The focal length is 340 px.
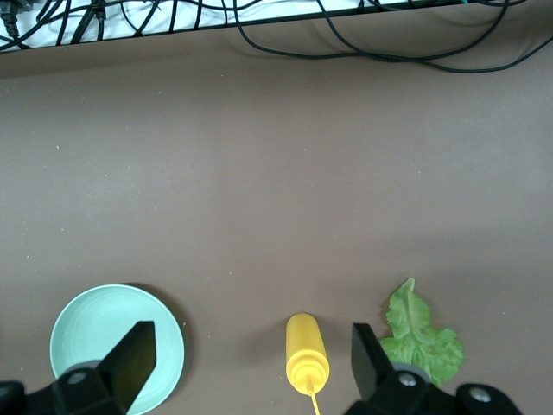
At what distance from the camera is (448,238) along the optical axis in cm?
49.4

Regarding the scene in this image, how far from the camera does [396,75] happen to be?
0.491 meters

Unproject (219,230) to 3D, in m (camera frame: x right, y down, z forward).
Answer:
(-0.089, 0.032, 0.503)

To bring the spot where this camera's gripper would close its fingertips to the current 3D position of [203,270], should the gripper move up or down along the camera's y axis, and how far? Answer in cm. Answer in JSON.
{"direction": "down", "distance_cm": 3.2}

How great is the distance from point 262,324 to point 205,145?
28.2 centimetres

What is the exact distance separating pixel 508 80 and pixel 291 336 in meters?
0.481

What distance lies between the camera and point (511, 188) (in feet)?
1.606

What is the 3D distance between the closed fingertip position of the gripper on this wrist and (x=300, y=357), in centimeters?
23.0

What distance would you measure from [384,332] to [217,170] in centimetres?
34.9

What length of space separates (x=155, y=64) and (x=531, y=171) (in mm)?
582

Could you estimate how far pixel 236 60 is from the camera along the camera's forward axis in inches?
19.55

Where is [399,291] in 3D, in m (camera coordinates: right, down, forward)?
(0.180, 0.123, 0.495)

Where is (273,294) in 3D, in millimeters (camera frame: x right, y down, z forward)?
(-8, 128, 503)

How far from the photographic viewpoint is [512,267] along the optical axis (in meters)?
0.492

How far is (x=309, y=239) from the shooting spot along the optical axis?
499mm

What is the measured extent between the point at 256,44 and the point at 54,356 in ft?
1.805

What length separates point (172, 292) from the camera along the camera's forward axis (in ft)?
1.662

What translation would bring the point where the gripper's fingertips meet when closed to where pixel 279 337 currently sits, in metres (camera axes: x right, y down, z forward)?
(0.012, 0.134, 0.340)

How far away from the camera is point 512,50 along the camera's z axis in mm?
486

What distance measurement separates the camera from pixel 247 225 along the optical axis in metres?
0.501

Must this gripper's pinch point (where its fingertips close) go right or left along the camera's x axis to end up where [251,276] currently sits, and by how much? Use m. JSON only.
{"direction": "left", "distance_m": 0.029}

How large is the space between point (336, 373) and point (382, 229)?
22.8 centimetres
